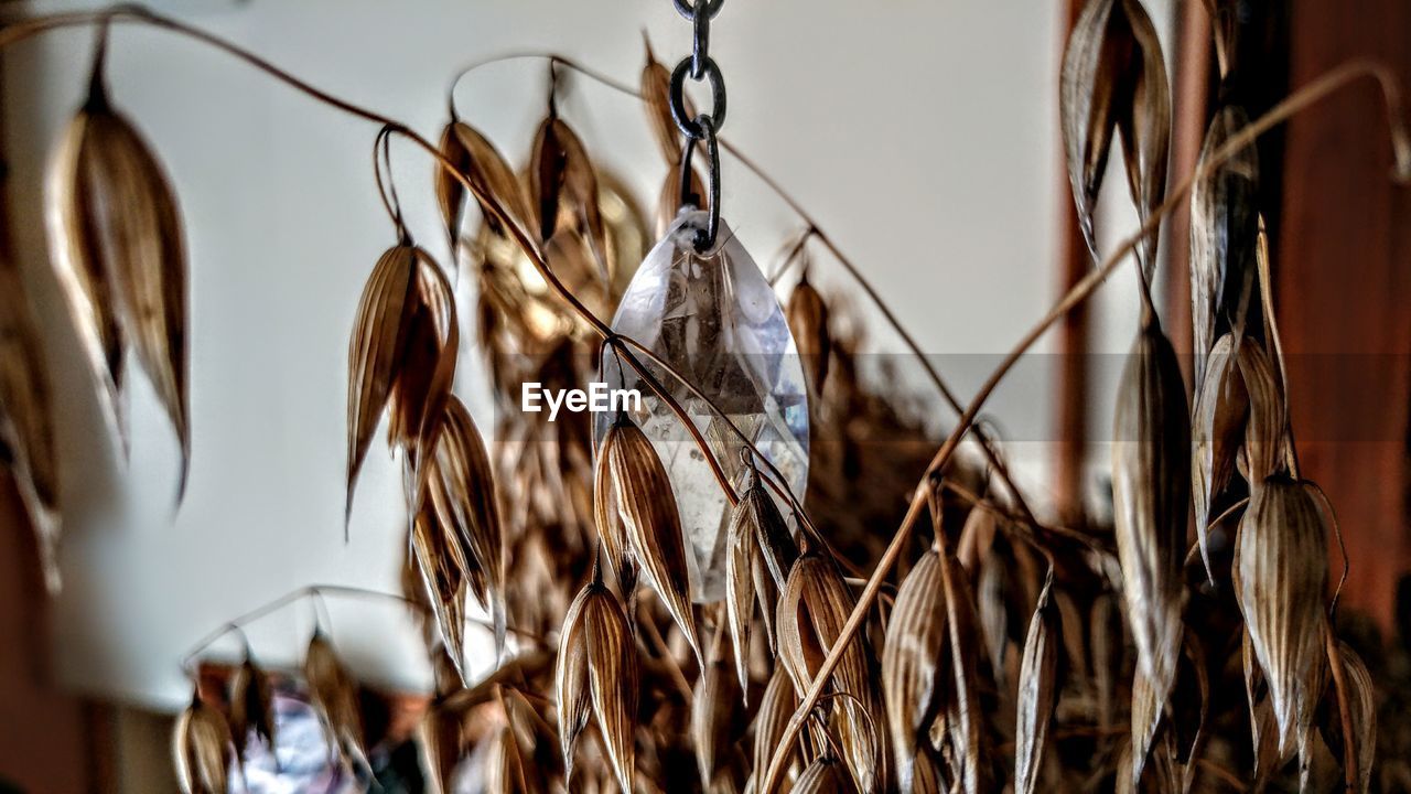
Of the thin curved stem at [799, 243] and pixel [590, 669], the more distant from the viewpoint is the thin curved stem at [799, 243].
Relative to the camera, the teardrop crystal pendant sits at a depth of 4 in.
Measured from the camera, pixel [1271, 551] is 3 in away.
Along the camera's viewing axis, pixel [27, 410] is 3 in out.
